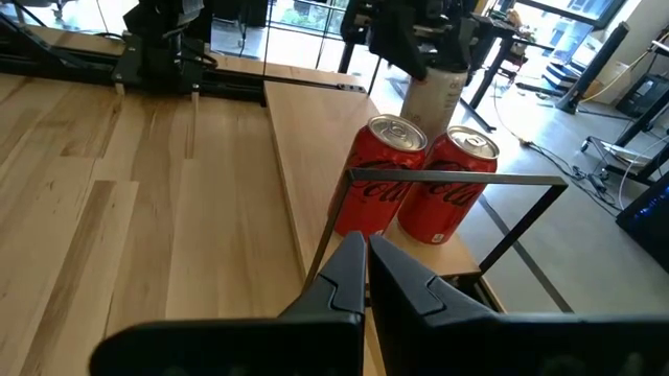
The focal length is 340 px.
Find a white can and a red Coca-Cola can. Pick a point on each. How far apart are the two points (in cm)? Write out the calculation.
White can: pixel (433, 94), depth ~ 33.7 cm
Red Coca-Cola can: pixel (435, 208), depth ~ 33.9 cm
Difference across the image ~ 11.3 cm
Depth difference = 33.9 - 33.7 = 0.2 cm
Straight-line distance = sqrt(difference across the image**2 + depth difference**2) = sqrt(11.3**2 + 0.2**2) = 11.3 cm
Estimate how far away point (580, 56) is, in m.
4.26
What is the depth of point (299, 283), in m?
0.35
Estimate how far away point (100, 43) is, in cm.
61.0
